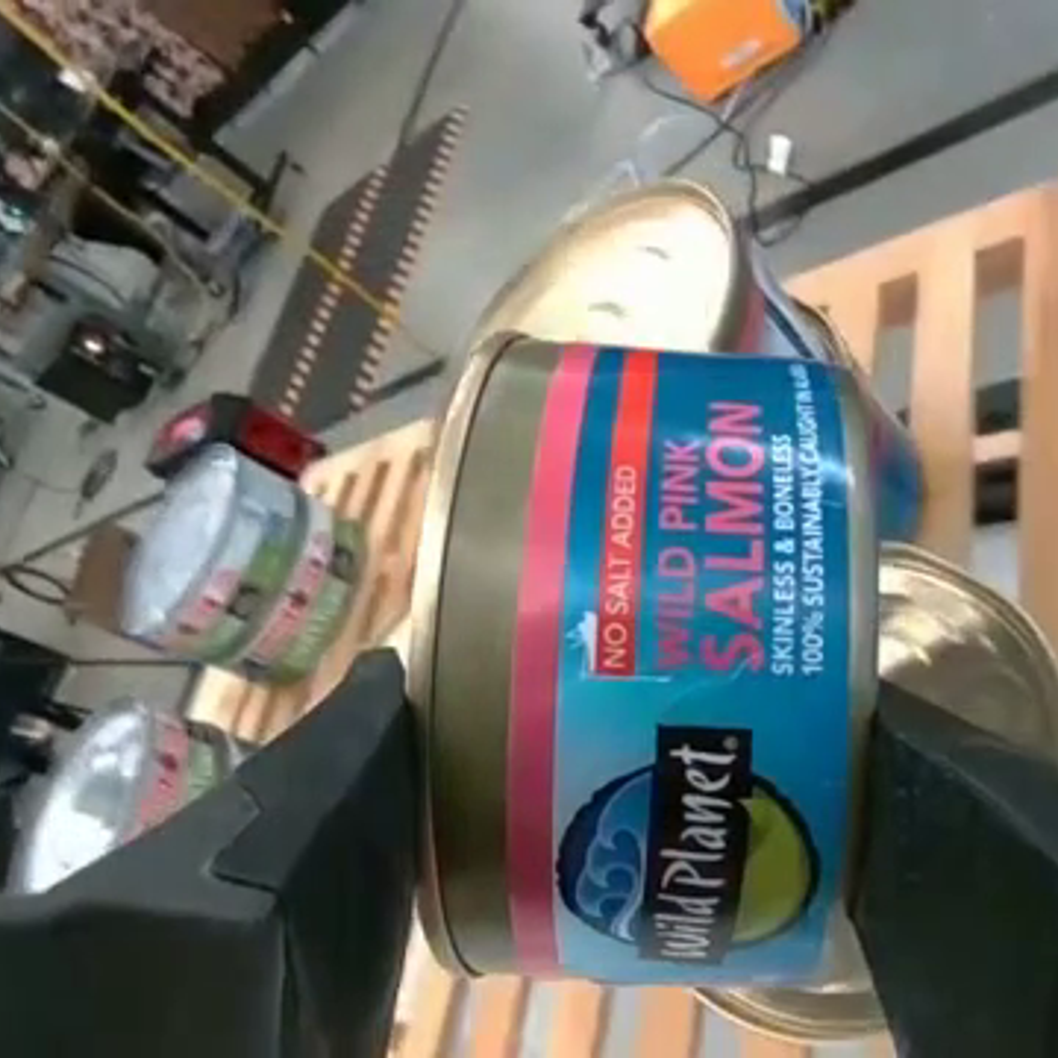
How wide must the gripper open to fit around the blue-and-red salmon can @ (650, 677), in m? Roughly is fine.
0.04

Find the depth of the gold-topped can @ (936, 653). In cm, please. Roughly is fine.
16

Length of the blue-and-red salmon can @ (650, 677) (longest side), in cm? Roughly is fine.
7

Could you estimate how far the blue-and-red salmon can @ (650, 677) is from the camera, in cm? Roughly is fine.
9

